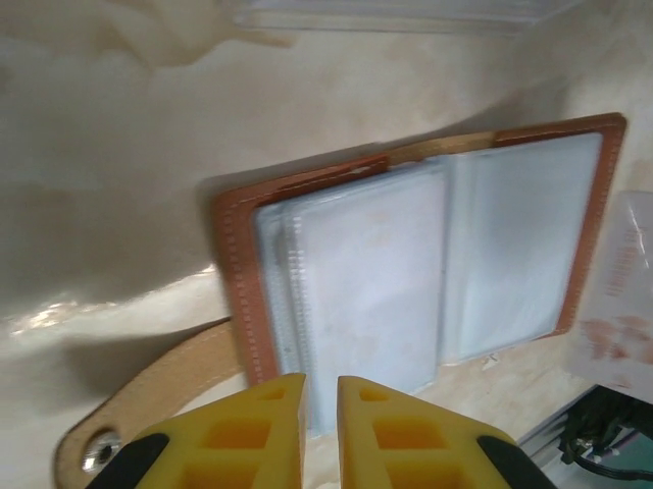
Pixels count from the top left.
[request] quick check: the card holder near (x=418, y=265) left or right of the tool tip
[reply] Right
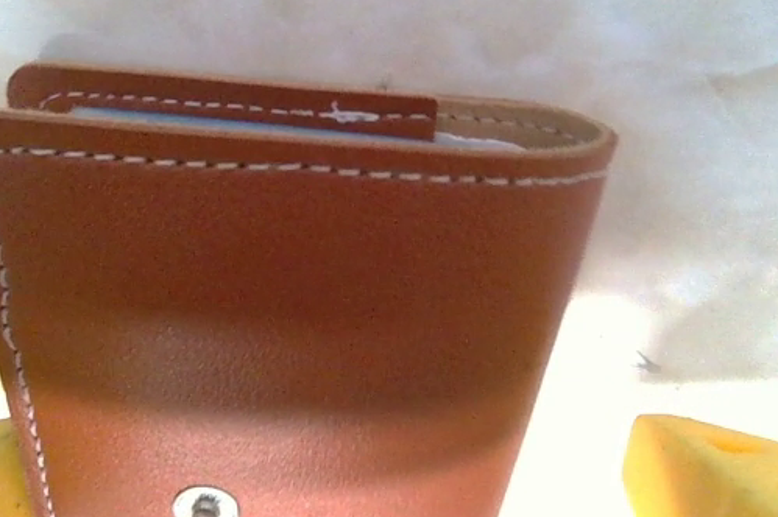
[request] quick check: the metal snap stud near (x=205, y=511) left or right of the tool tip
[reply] Left
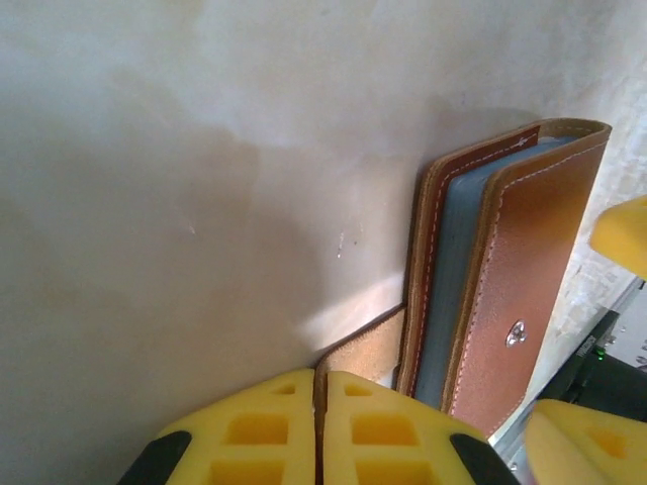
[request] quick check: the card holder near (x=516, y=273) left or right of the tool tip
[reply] Right
